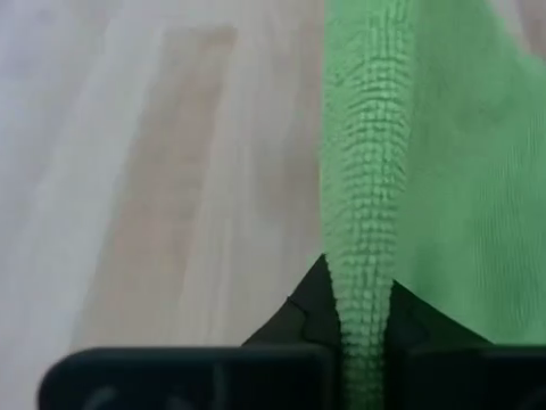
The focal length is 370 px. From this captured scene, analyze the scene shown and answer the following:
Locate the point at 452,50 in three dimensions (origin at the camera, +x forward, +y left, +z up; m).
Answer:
(0.198, -0.101, 0.087)

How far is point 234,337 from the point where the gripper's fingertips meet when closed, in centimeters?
7.0

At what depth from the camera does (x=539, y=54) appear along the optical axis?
0.195 metres

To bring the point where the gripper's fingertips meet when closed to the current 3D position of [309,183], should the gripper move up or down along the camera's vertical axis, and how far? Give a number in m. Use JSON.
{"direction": "up", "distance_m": 0.030}

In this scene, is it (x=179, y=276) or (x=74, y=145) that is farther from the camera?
(x=74, y=145)

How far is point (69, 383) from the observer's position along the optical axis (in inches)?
1.49

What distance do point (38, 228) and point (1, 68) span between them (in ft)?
0.411

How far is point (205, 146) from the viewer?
0.200m

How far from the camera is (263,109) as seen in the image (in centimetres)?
20.6

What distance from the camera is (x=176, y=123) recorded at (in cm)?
21.0

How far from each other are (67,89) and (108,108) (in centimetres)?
3.4

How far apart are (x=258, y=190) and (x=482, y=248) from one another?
10.7cm

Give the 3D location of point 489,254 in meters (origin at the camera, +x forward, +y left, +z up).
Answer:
(0.153, -0.096, -0.022)

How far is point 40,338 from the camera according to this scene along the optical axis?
16.8 cm

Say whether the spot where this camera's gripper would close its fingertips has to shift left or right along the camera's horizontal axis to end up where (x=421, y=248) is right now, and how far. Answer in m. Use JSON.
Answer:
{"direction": "right", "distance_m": 0.046}

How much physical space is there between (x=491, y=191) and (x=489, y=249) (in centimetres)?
2.9

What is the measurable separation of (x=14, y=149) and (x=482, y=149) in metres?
0.252

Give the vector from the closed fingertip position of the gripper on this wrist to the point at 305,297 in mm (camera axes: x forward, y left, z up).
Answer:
(-32, 14, 1)

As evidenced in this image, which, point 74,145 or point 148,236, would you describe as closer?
point 148,236

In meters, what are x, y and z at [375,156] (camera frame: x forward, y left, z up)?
(0.084, -0.024, 0.011)

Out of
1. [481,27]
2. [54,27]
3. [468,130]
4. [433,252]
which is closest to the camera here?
[433,252]

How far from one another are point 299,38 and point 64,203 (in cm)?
16.2

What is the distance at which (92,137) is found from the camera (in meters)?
0.214

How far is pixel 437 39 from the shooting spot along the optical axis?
0.202m

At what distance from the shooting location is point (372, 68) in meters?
0.088

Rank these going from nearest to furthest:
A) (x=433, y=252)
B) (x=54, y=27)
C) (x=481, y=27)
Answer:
(x=433, y=252) → (x=481, y=27) → (x=54, y=27)
